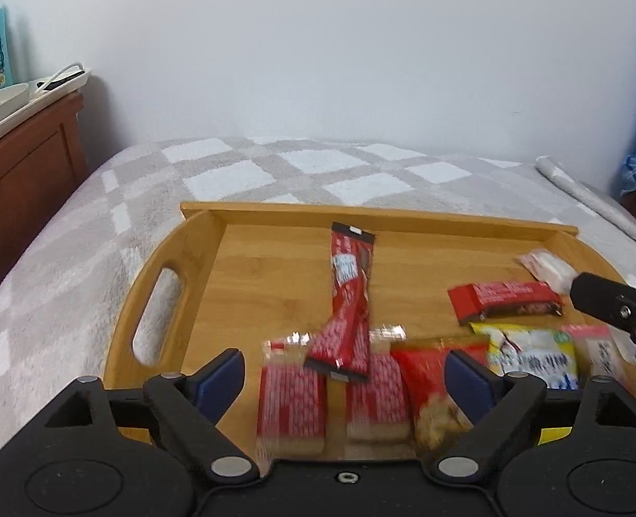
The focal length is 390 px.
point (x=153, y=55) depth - 50.5 cm.
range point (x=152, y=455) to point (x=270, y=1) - 56.3 cm.
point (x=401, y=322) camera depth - 25.6 cm.
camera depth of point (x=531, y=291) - 25.8 cm.
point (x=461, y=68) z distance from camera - 50.8 cm.
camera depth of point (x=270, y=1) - 45.7 cm.
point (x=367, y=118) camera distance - 56.9 cm.
